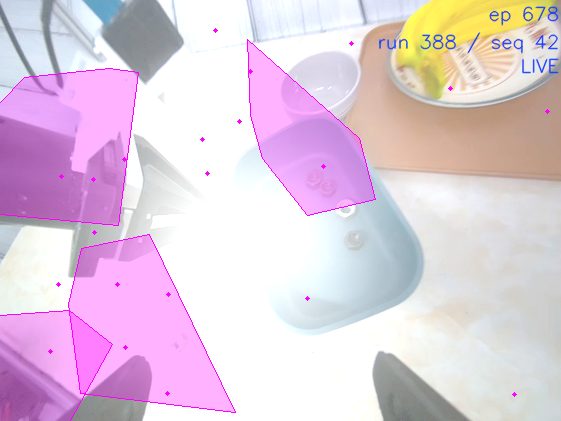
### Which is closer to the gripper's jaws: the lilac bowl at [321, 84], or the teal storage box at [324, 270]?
the teal storage box

